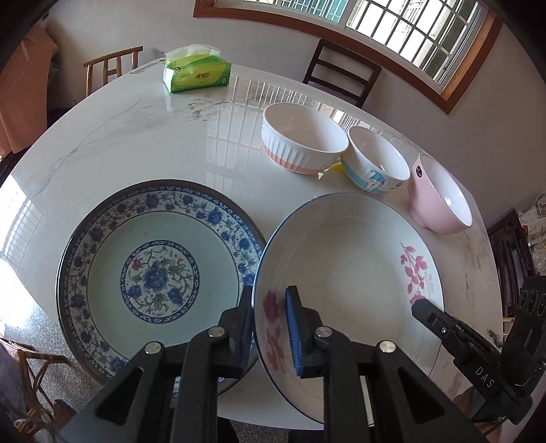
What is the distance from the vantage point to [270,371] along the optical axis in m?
0.087

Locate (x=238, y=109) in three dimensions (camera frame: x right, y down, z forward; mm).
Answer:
(-54, -223, 319)

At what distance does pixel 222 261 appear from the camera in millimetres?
173

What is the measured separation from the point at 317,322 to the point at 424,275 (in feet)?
0.446

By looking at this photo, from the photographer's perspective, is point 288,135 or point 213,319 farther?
point 288,135

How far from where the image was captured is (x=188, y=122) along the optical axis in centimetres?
27.3

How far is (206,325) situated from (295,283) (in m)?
0.078

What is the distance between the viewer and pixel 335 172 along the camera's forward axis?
0.292 meters

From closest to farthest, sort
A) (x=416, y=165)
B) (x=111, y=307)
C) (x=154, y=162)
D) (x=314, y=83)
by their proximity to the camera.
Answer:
(x=111, y=307) < (x=154, y=162) < (x=416, y=165) < (x=314, y=83)

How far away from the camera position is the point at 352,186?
0.286 metres

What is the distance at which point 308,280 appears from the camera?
0.140 metres

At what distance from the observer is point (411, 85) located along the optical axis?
27.21 inches

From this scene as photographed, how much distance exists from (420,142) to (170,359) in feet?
4.784

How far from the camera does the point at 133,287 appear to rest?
146 mm

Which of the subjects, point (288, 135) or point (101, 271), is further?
point (288, 135)

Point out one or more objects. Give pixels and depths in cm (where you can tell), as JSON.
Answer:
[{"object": "blue-patterned plate", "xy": [154, 273], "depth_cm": 15.6}, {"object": "cartoon bowl", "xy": [375, 160]}, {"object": "marble table", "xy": [137, 136], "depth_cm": 23.7}, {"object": "green tissue pack", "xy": [196, 70], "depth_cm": 29.5}, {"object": "pink bowl", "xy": [440, 198], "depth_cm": 21.1}]

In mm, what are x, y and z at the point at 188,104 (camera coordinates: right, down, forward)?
(-144, -233, 300)

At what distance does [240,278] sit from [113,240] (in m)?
0.123
